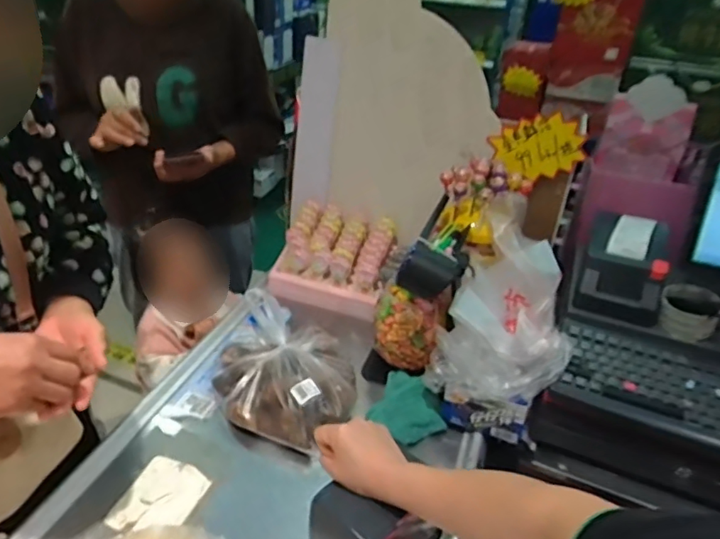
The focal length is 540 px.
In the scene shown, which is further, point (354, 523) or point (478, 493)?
point (354, 523)

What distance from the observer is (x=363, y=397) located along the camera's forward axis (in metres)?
0.92

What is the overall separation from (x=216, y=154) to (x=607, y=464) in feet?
3.05

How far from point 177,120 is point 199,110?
5.1 centimetres

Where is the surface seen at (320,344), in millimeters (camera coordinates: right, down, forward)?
(-69, 130, 943)

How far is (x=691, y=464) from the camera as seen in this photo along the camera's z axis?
0.75 meters

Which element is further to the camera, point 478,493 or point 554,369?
point 554,369

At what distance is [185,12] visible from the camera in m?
1.09

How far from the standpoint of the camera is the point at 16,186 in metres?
0.66

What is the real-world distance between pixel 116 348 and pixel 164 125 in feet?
4.09

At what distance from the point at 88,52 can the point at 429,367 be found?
0.98 m

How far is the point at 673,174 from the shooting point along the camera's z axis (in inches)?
47.36

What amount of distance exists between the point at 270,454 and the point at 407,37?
0.79m

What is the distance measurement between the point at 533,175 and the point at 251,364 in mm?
664

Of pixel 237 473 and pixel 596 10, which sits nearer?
pixel 237 473

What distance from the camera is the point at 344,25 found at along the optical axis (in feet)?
3.48

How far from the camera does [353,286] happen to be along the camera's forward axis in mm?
1091

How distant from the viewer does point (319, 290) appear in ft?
3.60

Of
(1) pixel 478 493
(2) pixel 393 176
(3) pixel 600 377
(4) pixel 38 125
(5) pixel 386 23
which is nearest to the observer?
(1) pixel 478 493

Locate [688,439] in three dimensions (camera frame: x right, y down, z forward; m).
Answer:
(0.432, 0.224, 0.734)

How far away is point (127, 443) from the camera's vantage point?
0.80 m

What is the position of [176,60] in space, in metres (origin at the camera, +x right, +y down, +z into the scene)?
(-0.392, -0.447, 1.135)

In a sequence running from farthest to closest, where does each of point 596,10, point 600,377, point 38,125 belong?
point 596,10 > point 600,377 > point 38,125
